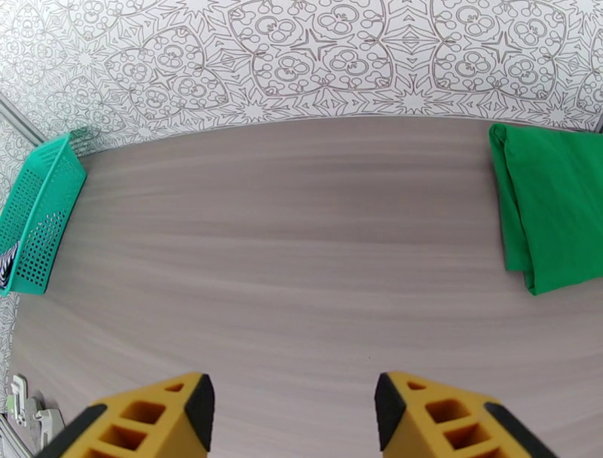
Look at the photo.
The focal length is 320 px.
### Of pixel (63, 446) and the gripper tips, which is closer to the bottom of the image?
pixel (63, 446)

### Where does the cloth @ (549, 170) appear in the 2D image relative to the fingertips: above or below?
above

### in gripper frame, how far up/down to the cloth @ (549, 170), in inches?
1.1in up

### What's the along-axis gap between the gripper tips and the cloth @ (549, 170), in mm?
roughly 203mm

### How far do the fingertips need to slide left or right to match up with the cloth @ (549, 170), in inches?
10.7in to the right

